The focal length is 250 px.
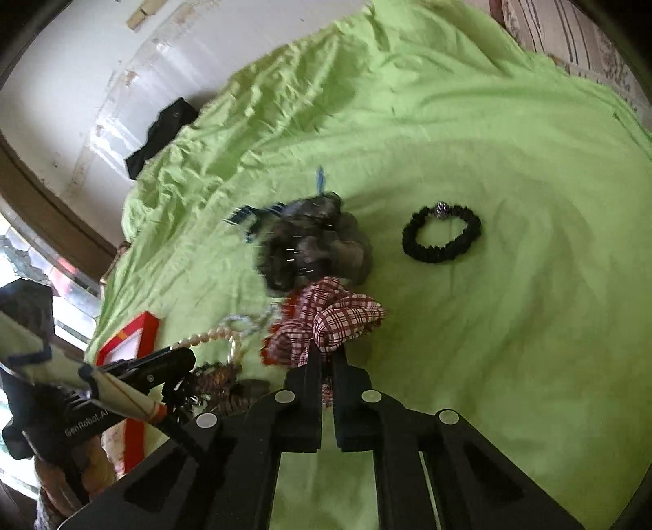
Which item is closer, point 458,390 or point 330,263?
point 458,390

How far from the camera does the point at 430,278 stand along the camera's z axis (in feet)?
0.518

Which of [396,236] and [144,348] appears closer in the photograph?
[396,236]

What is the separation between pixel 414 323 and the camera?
14.9cm

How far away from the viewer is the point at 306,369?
10.1cm

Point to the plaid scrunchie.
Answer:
(338, 321)

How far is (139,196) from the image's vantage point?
557 millimetres

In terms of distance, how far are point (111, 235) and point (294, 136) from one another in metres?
1.323

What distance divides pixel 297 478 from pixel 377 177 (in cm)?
27.8

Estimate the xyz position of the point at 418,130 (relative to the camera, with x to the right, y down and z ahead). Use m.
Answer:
(0.117, -0.183, 0.246)

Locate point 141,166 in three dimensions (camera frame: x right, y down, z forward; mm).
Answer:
(-569, -362, 575)

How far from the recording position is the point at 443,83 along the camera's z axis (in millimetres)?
212

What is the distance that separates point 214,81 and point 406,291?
816mm

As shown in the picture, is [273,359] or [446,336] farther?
[273,359]

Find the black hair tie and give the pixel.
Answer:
(441,234)

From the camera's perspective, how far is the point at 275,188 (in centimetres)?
35.5

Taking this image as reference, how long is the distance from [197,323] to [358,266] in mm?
213

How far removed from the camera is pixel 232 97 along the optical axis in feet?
1.233

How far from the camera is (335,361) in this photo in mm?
105

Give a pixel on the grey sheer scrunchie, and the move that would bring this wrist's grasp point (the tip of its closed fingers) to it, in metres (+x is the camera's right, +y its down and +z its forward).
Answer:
[313,248], offset (-0.007, -0.059, 0.040)
